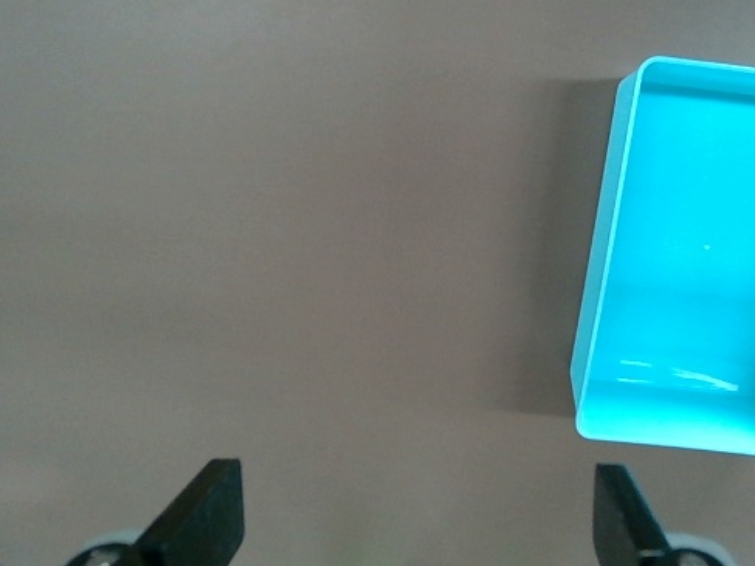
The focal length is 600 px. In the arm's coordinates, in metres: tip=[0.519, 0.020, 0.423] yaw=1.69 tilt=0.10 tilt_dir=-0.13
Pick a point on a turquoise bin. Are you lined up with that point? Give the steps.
Turquoise bin: pixel (603, 256)
Spot straight below the gripper: (458, 225)
Error right in the picture ≈ 0.124 m
Error up in the picture ≈ -0.016 m
Picture right, in the arm's axes = (cos(yaw), sin(yaw)) = (cos(1.69), sin(1.69)) = (-0.119, 0.993)
Picture up, in the arm's axes = (-sin(yaw), cos(yaw)) = (-0.993, -0.119)
Move = error right × picture right + error up × picture up = 0.124 × (-0.119, 0.993) + (-0.016) × (-0.993, -0.119) = (0.001, 0.125) m
Goal = tip + move = (0.519, 0.020) + (0.001, 0.125) = (0.520, 0.145) m
Length of the move = √(0.001² + 0.125²) = 0.125 m
Lined up (within 0.02 m)? 0.125 ≥ 0.02, so no
